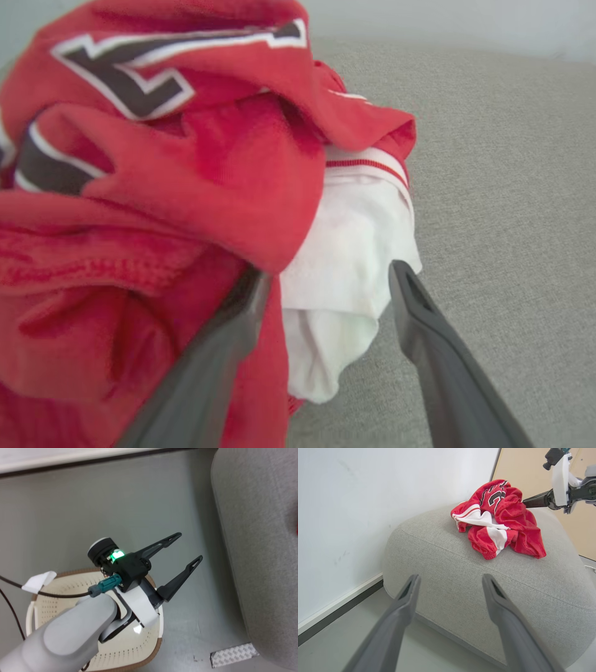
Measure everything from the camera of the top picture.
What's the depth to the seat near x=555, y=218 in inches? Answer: 7.7
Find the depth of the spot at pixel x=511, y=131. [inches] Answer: 9.4
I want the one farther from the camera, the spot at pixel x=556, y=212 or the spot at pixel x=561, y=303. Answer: spot at pixel x=556, y=212
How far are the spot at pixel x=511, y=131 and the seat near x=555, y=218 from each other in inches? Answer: 3.3
